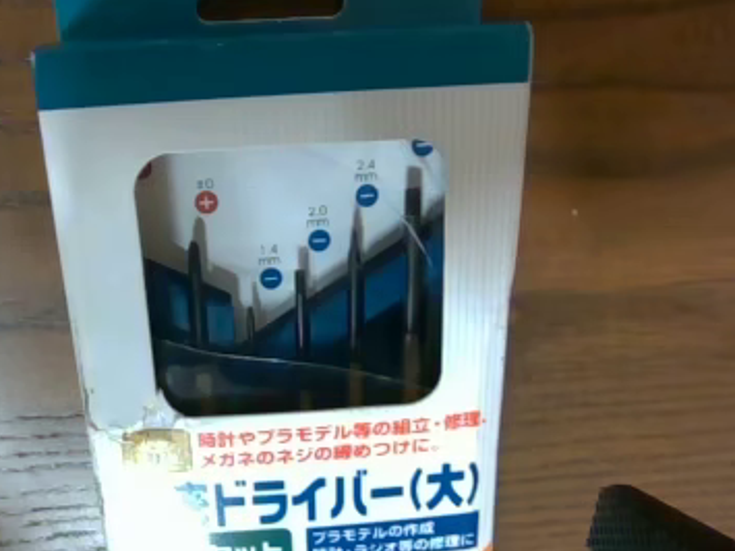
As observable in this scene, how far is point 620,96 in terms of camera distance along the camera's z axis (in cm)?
13.6

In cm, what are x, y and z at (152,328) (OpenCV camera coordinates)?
(-3.6, 0.9, 10.8)

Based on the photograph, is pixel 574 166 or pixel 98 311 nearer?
pixel 98 311

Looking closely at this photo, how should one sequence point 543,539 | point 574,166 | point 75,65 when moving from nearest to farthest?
1. point 75,65
2. point 574,166
3. point 543,539

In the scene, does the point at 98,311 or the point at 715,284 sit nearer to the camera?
the point at 98,311

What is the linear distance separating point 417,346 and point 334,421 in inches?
0.75

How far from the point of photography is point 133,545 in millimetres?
117

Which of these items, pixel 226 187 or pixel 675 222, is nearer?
pixel 226 187

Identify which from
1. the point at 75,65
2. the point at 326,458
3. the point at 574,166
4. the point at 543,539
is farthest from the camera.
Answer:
the point at 543,539

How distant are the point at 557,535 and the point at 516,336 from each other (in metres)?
0.053

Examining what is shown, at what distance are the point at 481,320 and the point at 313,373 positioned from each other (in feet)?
0.098

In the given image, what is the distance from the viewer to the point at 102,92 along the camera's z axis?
9.5 centimetres

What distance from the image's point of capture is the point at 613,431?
0.159 metres

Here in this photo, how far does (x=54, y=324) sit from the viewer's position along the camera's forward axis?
0.405 ft

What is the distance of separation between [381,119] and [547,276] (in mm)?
58

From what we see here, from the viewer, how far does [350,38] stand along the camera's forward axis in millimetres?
100

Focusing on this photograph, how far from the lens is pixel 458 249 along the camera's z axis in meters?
0.113

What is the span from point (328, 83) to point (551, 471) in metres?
0.104

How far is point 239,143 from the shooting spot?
10.1 centimetres

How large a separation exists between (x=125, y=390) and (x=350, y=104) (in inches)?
2.34

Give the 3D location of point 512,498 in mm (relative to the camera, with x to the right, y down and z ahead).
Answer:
(32, 51, 158)

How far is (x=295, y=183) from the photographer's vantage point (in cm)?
10.9

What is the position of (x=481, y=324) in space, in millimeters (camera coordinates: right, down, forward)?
(19, 8, 117)
